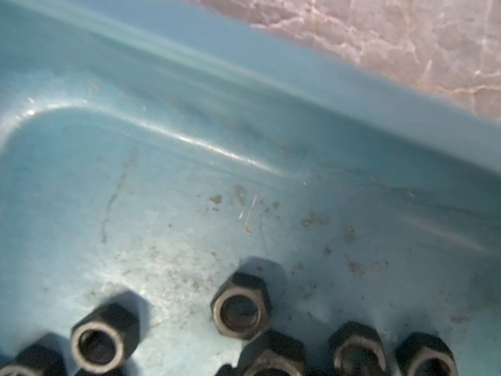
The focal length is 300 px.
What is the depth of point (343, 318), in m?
0.106
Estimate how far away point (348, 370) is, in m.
0.100
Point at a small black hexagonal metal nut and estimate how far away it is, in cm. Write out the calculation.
Position in the image: (425, 357)
Opposite edges: (402, 373), (453, 357)
Size in the image = √((453 - 402)² + (373 - 357)²) = 53 px
True size ≈ 1.7 cm
Depth = focal length × true size / size in the image = 300 × 1.7 / 53 = 9.6 cm
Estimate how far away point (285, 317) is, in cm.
10.6
